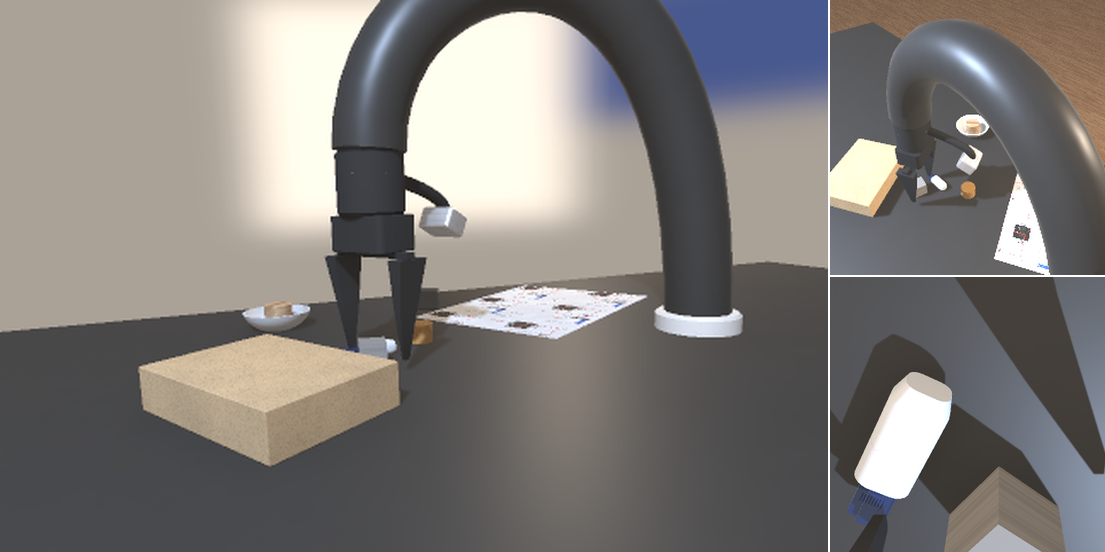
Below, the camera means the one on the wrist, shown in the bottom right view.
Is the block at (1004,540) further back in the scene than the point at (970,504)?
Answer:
No
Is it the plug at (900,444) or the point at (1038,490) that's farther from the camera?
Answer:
The point at (1038,490) is further away.
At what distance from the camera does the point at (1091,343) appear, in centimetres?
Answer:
It's about 12.5 cm away.
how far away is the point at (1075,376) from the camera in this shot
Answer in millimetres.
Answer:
130 mm, roughly.
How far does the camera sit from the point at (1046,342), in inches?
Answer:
Its depth is about 5.0 in.
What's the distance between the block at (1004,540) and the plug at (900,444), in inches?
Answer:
It comes to 1.5 in.
